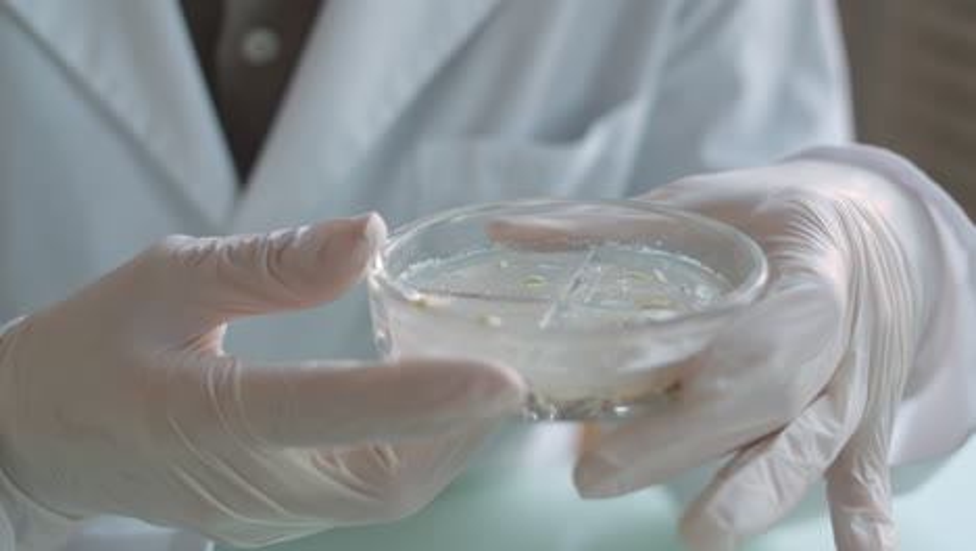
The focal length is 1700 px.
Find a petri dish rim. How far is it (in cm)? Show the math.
Pixel: (580, 332)
Edges: (372, 257), (764, 274)
Size in the image = sqrt((764 - 372)**2 + (274 - 257)**2) = 392 px
Actual size ~ 9.2 cm
Depth = focal length * actual size / size in the image = 1700 * 9.2 / 392 = 39.9 cm
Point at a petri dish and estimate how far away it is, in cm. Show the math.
Pixel: (564, 295)
Edges: (372, 291), (751, 299)
Size in the image = sqrt((751 - 372)**2 + (299 - 291)**2) = 379 px
Actual size ~ 9.3 cm
Depth = focal length * actual size / size in the image = 1700 * 9.3 / 379 = 41.7 cm
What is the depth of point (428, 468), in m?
0.422
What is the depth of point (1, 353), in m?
0.461
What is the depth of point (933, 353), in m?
0.514
